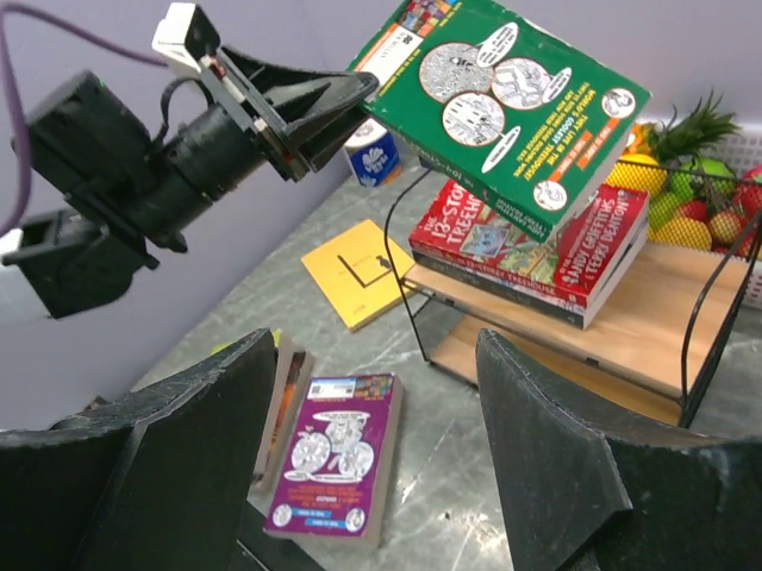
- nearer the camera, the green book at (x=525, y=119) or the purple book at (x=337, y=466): green book
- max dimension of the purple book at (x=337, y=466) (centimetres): 19.4
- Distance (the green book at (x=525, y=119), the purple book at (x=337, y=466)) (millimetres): 420
